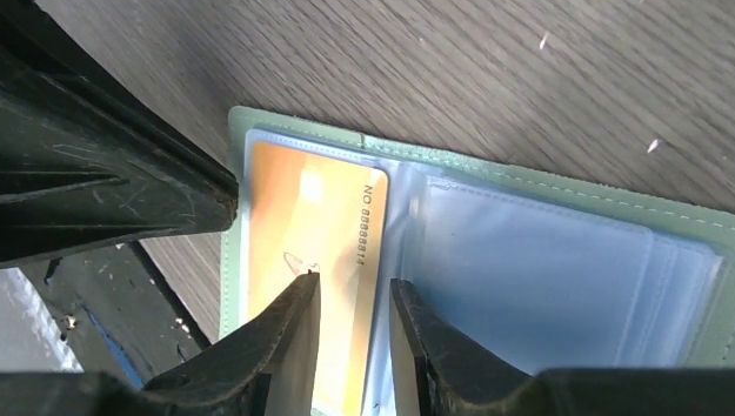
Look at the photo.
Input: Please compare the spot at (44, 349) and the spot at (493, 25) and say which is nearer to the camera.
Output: The spot at (493, 25)
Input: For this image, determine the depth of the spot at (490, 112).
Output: 133 millimeters
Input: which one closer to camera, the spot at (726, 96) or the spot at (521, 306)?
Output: The spot at (726, 96)
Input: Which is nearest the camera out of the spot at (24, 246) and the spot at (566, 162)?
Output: The spot at (566, 162)
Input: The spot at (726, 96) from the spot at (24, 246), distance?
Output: 189 millimeters
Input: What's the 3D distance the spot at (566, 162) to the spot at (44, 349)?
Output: 335 millimeters
